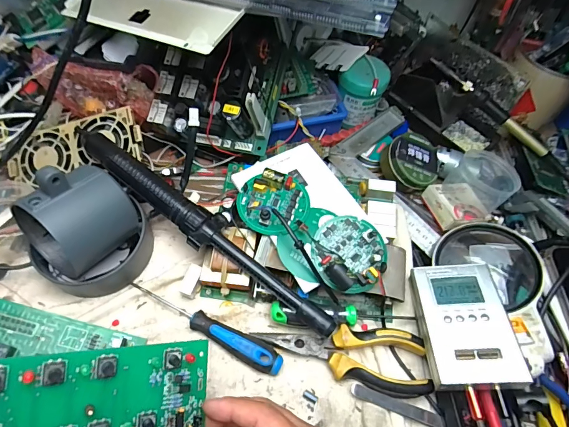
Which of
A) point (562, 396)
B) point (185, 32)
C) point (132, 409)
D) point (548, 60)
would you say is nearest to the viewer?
point (132, 409)

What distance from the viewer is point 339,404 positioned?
0.317 metres

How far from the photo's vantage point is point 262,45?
0.409 meters

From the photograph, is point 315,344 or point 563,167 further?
point 563,167

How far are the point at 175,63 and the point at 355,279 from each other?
0.293m

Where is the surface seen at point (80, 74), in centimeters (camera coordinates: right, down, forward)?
(-21.0, -14.3, 37.3)

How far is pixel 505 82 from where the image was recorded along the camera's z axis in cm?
46.1

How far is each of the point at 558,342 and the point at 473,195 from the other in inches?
6.66

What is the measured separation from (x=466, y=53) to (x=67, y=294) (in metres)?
0.546

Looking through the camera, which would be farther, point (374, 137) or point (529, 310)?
point (374, 137)

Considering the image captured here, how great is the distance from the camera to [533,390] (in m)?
0.317

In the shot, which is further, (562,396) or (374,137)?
(374,137)

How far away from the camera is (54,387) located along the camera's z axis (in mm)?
222

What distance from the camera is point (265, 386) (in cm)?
32.7

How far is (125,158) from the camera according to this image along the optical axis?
361mm

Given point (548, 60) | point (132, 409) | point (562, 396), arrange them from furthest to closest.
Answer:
point (548, 60) → point (562, 396) → point (132, 409)

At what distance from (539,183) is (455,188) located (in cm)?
9.0

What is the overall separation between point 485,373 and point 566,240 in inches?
7.95

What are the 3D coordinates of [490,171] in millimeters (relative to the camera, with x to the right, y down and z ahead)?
(265, -54, 486)

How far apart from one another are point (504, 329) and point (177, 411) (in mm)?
265

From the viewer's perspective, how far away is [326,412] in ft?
1.038

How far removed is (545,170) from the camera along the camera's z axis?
0.444 m

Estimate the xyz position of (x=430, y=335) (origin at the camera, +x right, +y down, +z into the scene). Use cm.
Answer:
(12.3, 10.3, 31.7)
